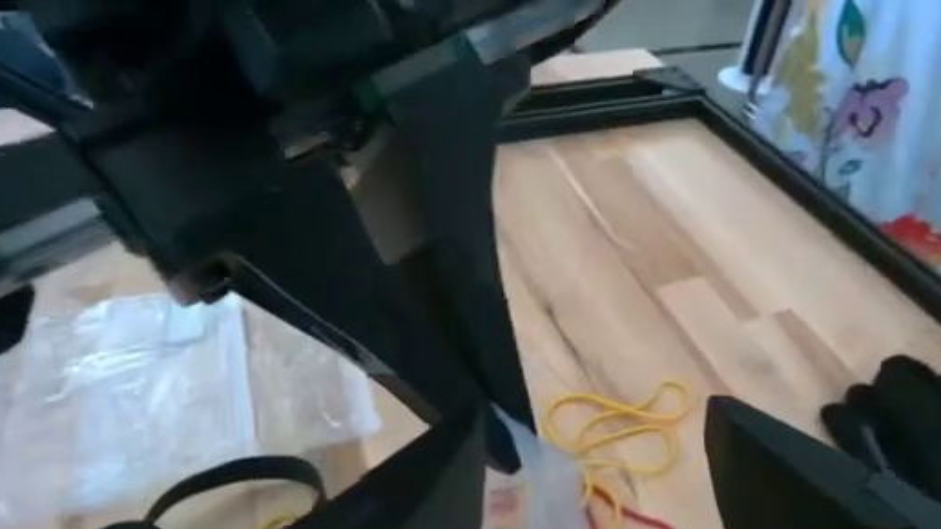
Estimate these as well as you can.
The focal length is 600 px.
**Question:** Is the black glove near (923, 425) right of the gripper or left of it?
**Answer:** right

**Question:** Forward distance along the gripper's pointing direction, fingertips to the black glove near (923, 425), in millimeters?
**Answer:** 191

